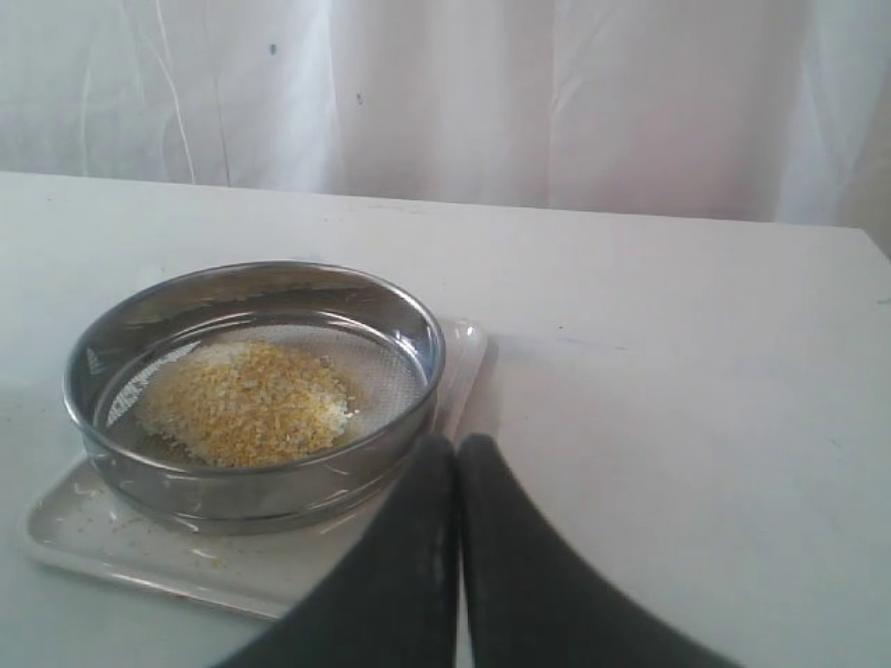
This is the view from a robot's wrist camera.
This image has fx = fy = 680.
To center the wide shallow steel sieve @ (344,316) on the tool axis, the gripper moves 6.6 centimetres left and 9.6 centimetres down.
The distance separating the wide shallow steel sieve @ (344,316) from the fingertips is 35.6 centimetres.
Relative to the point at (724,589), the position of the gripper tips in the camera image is higher.
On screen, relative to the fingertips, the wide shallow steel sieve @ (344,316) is higher.
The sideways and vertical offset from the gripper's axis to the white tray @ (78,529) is 17.7 centimetres left and 14.6 centimetres down.
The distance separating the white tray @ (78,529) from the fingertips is 29.1 centimetres.
